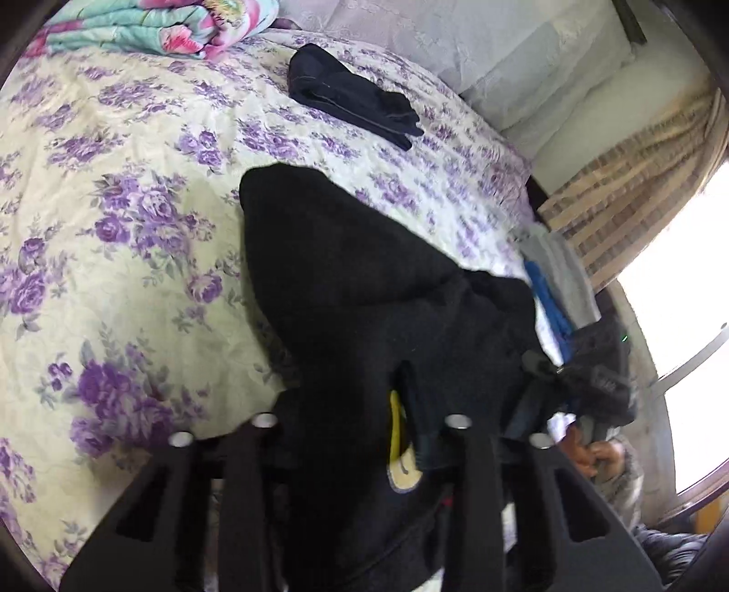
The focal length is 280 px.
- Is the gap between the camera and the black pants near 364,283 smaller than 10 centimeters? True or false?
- False.
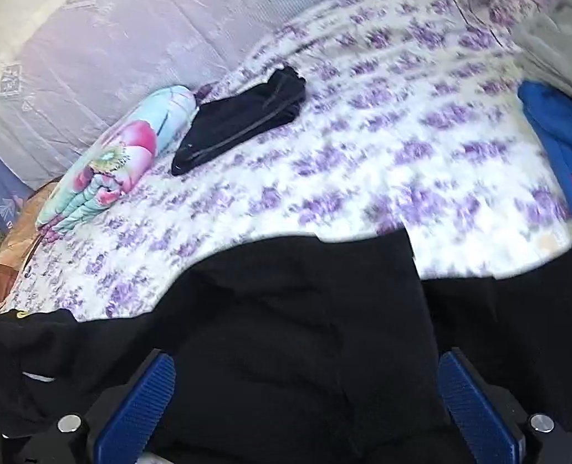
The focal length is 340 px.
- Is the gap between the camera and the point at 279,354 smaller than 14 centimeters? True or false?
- False.
